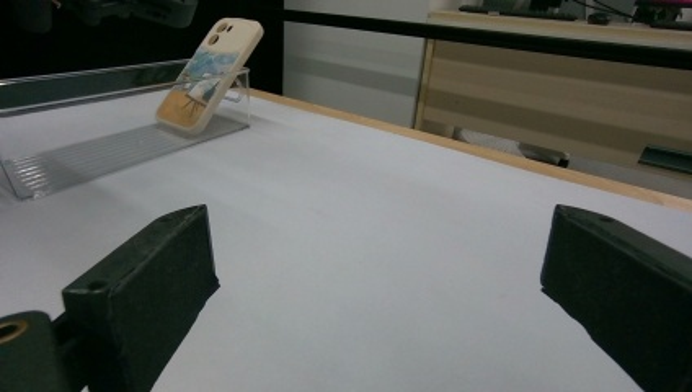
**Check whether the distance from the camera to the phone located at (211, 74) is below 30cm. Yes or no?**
No

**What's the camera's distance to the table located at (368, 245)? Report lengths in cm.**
Roughly 26.3cm

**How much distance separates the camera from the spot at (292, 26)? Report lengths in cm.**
Roughly 170.7cm

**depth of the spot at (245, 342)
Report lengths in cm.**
Roughly 18.7cm

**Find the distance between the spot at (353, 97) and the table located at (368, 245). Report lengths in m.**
Roughly 1.481m

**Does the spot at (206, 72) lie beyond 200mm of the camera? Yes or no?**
Yes

